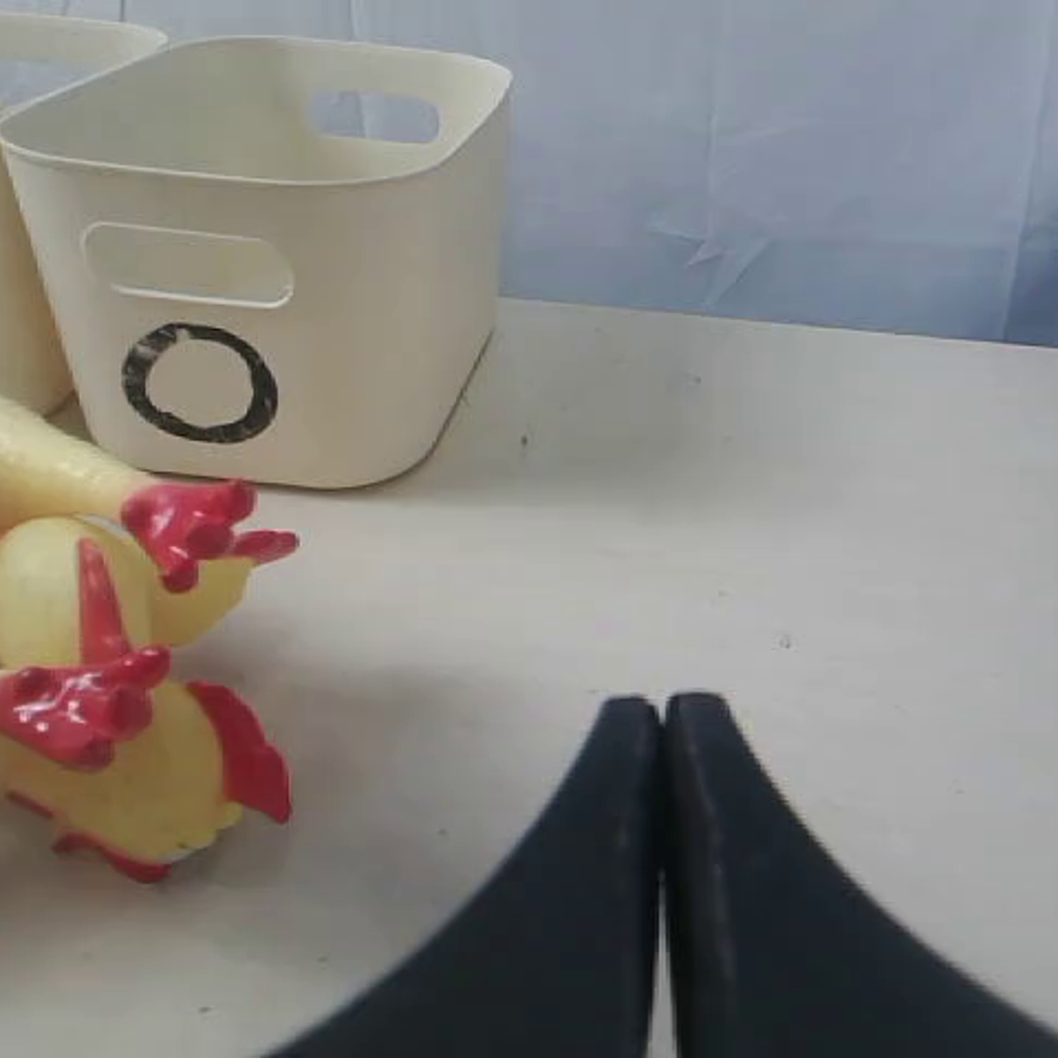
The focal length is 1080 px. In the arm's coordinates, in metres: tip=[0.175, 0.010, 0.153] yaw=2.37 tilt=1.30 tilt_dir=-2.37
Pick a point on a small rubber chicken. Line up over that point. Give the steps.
Small rubber chicken: at (139, 761)
Where the gripper would land: below the image
Offset right in the image ≈ -0.124 m
Offset up in the image ≈ 0.118 m
Image right, in the arm's axes = (cos(yaw), sin(yaw)) = (cos(2.37), sin(2.37)) = (-0.717, 0.697)
Image up, in the arm's axes = (-sin(yaw), cos(yaw)) = (-0.697, -0.717)
Move = offset right * image right + offset up * image up = -0.124 * (-0.717, 0.697) + 0.118 * (-0.697, -0.717) = (0.007, -0.171) m
Goal = tip + move = (0.175, 0.010) + (0.007, -0.171) = (0.182, -0.161) m
Distance to move = sqrt(0.007^2 + (-0.171)^2) = 0.171 m
Lined up before moving (within 0.02 m)? 0.171 >= 0.02, so no
